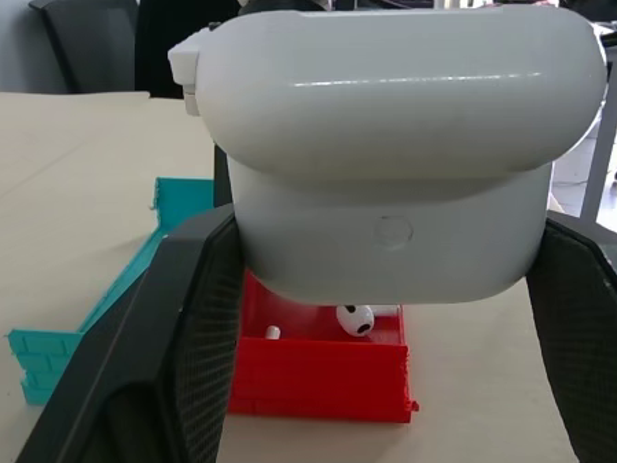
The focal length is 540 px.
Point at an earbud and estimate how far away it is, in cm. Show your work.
Position in the image: (356, 318)
Edge pixels: (338, 320), (374, 320)
Apparent size = 374 - 338 = 36 px
True size ≈ 1.7 cm
Distance from the camera = focal length · true size / apparent size = 540 · 1.7 / 36 = 25.5 cm
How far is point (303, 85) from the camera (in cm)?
7.1
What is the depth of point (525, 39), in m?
0.072
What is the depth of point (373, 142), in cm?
7.2
